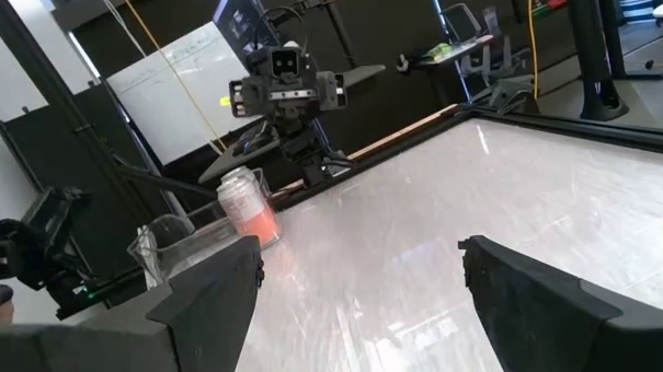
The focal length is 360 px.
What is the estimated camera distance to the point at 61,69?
10.377 ft

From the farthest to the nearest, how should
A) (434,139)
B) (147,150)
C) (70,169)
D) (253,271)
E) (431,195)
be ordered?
(147,150)
(70,169)
(434,139)
(431,195)
(253,271)

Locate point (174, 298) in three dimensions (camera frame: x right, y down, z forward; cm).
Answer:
(-2.9, 2.1, 6.6)

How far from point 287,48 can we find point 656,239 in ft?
1.683

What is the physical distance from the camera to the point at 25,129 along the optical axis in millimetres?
2736

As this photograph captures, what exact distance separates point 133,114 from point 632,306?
366.7 cm

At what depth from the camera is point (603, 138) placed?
46.0 centimetres

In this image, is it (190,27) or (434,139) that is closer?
(434,139)

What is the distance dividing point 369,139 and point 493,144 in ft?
9.065

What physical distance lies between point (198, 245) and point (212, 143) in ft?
8.910

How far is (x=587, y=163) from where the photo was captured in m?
0.435

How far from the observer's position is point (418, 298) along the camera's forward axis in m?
0.357

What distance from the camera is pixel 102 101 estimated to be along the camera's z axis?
2982 millimetres

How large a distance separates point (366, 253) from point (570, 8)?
2711 millimetres

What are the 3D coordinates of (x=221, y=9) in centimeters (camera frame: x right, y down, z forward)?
(-47.6, -76.8, 153.8)

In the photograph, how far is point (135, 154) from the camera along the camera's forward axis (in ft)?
10.234

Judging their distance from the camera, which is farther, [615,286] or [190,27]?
[190,27]

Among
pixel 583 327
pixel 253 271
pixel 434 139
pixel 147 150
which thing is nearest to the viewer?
pixel 583 327

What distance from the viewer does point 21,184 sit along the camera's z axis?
275.2 centimetres

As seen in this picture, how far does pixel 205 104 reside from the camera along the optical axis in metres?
3.157

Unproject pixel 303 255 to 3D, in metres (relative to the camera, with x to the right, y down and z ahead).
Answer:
(-0.044, 0.108, 0.553)

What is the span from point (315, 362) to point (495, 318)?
0.957 ft

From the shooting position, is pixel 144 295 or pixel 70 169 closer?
pixel 144 295
